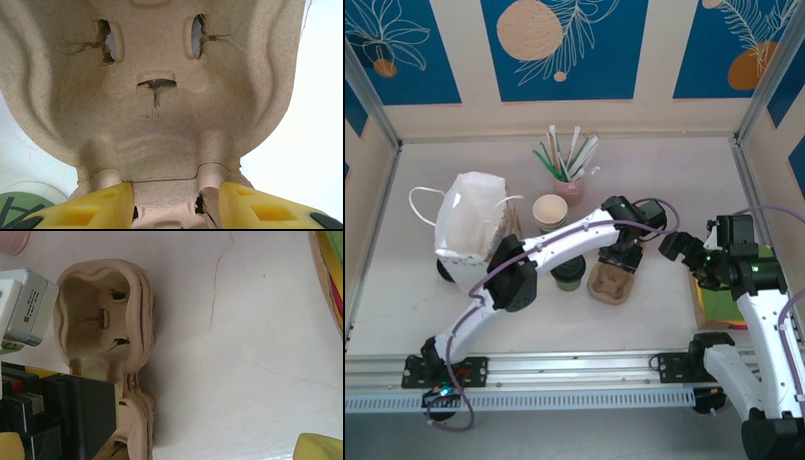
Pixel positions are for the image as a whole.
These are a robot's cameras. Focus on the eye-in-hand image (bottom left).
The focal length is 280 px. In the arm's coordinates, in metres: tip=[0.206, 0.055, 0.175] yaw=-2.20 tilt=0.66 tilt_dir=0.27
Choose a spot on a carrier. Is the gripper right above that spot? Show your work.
Carrier: at (111, 320)
Going straight down, the gripper lands at: (258, 375)
Gap right in the image ~ -0.142 m
Gap up in the image ~ 0.046 m
Image right, in the arm's axes = (cos(yaw), sin(yaw)) = (cos(-2.20), sin(-2.20)) = (-0.589, -0.808)
Image up, in the arm's axes = (-sin(yaw), cos(yaw)) = (0.808, -0.589)
Move = gap right * image right + gap up * image up = -0.142 * (-0.589, -0.808) + 0.046 * (0.808, -0.589) = (0.121, 0.088) m
Goal = tip + move = (0.206, 0.055) + (0.121, 0.088) = (0.327, 0.143) m
Length of the move = sqrt(0.121**2 + 0.088**2) = 0.150 m
Lined up (within 0.02 m)? 0.150 >= 0.02, so no
